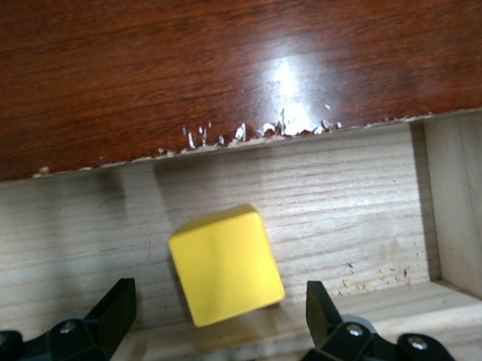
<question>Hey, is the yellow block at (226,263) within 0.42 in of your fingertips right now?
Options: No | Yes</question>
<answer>No</answer>
